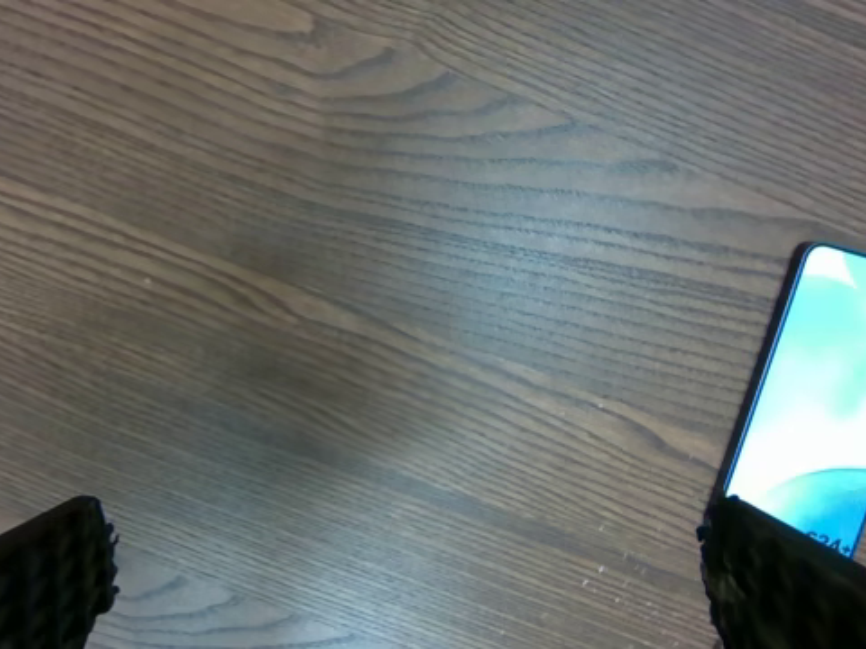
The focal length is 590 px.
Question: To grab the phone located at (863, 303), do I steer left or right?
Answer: From the hand's current position, the phone located at (863, 303) is to the right.

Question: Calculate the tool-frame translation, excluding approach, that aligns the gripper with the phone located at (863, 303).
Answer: The alignment correction needed for the phone located at (863, 303) in the end effector's frame is 22.9 centimetres right and 4.3 centimetres down.

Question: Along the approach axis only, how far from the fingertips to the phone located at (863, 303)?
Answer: To be level with the phone located at (863, 303), the gripper must still advance 18.8 centimetres.

